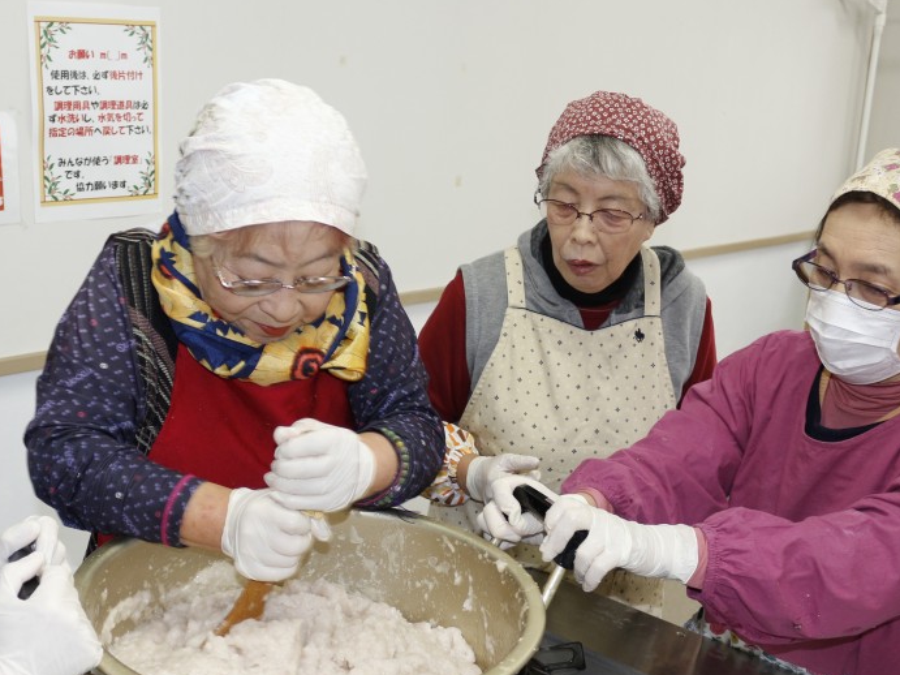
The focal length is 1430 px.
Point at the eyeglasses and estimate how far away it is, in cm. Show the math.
Position in the image: (279, 284)
Opposite edges: (219, 283), (351, 280)
Size in the image = √((351 − 219)² + (283 − 280)²) = 132 px
Real size ≈ 14.4 cm
Distance from the camera = focal length × real size ÷ size in the image = 1430 × 14.4 ÷ 132 = 156.0 cm
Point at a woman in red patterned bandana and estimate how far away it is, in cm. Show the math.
Position in the image: (572, 323)
Opposite edges: (496, 540), (644, 104)
Size in the image = √((644 − 496)² + (540 − 104)²) = 460 px
Real size ≈ 68.6 cm
Distance from the camera = focal length × real size ÷ size in the image = 1430 × 68.6 ÷ 460 = 213.3 cm
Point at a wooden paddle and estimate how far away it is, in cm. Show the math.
Position in the image: (252, 596)
Opposite edges: (220, 636), (322, 511)
Size in the image = √((322 − 220)² + (636 − 511)²) = 161 px
Real size ≈ 18.0 cm
Distance from the camera = focal length × real size ÷ size in the image = 1430 × 18.0 ÷ 161 = 159.9 cm
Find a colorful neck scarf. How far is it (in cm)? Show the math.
Position in the image: (250, 356)
Opposite edges: (158, 292), (365, 356)
Size in the image = √((365 − 158)² + (356 − 292)²) = 217 px
Real size ≈ 25.0 cm
Distance from the camera = focal length × real size ÷ size in the image = 1430 × 25.0 ÷ 217 = 164.7 cm
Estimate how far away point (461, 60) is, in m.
2.918
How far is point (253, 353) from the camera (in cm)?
163.8
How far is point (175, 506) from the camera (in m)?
1.485
